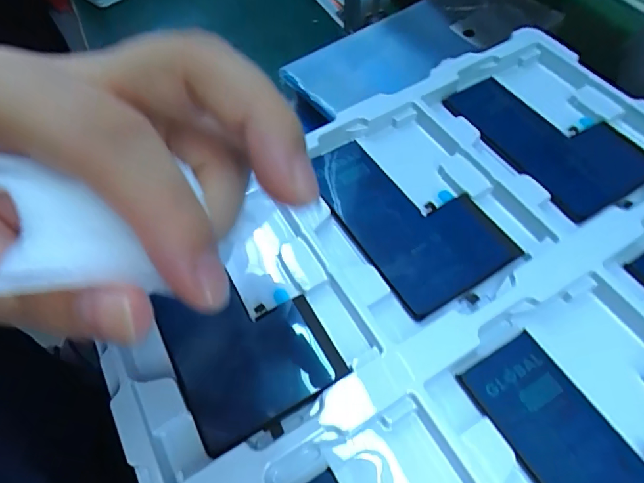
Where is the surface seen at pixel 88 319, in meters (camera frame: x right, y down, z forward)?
(-0.050, 0.017, 0.090)

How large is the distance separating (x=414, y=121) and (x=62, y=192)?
212 mm

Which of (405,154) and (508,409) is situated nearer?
(508,409)

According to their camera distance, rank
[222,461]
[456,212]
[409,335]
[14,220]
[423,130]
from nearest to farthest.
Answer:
[14,220], [222,461], [409,335], [456,212], [423,130]

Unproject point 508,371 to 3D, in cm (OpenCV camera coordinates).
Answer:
(7.8, 5.4, 17.6)

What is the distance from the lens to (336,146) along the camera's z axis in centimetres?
24.5

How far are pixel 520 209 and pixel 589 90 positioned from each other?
0.343ft

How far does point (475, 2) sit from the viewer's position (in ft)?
1.496

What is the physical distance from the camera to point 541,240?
205 mm

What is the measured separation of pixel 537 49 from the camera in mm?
280

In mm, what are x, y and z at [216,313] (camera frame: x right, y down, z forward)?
(-56, 38, 223)

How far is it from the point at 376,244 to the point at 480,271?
0.051m

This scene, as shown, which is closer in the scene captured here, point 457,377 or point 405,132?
point 457,377

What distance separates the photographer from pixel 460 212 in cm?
21.8

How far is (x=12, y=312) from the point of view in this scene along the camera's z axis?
95 millimetres

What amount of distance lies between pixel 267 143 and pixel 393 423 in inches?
5.07

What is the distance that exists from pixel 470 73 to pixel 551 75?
56 mm

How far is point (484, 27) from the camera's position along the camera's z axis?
1.626ft

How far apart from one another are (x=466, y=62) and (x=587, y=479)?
233 millimetres

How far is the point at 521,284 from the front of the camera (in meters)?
0.189

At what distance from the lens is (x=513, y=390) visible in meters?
0.172

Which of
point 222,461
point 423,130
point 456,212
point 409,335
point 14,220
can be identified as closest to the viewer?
point 14,220

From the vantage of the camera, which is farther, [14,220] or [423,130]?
[423,130]
